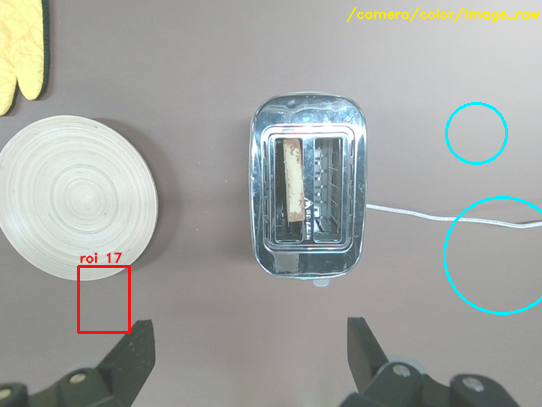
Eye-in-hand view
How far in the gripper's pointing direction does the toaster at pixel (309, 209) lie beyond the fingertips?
27.8 cm
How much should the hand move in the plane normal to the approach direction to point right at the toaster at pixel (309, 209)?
Right 6.2 cm, up 2.2 cm
